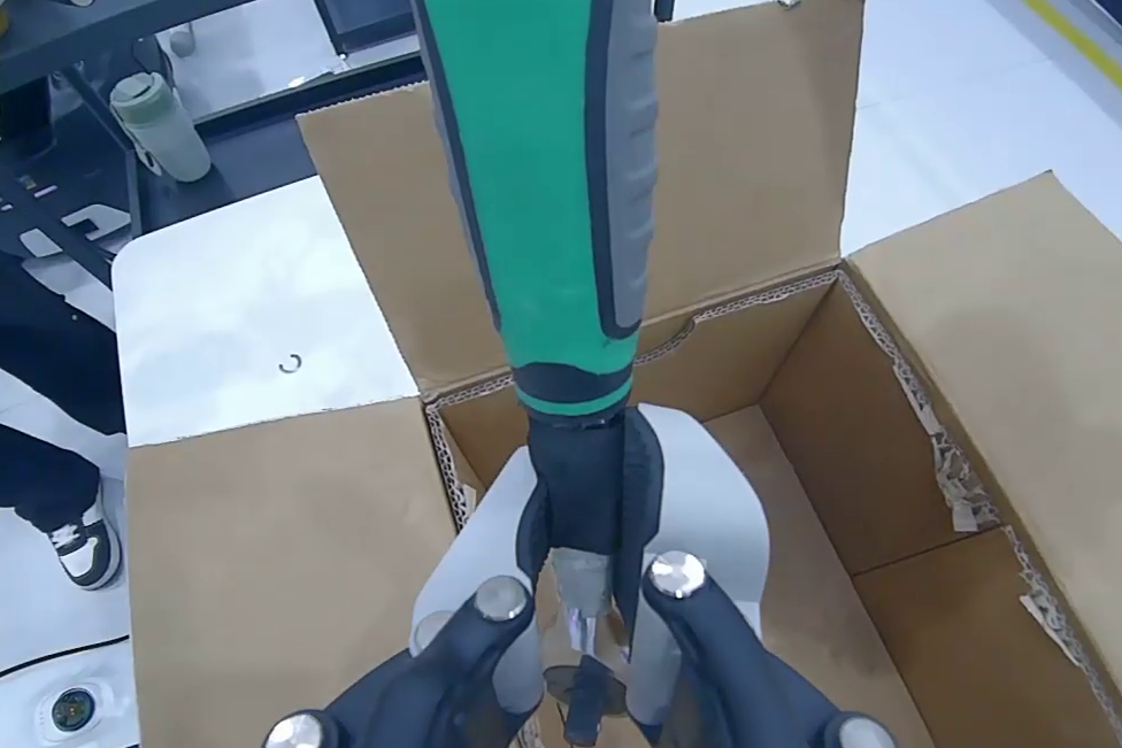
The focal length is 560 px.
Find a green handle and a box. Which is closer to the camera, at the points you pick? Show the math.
Green handle: at (533, 14), depth ≈ 5.5 cm
Box: at (1044, 549), depth ≈ 22.8 cm
Compare the depths: 5.5 < 22.8
Answer: green handle
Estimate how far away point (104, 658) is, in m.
0.61
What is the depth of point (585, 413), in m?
0.10
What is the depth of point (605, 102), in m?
0.06
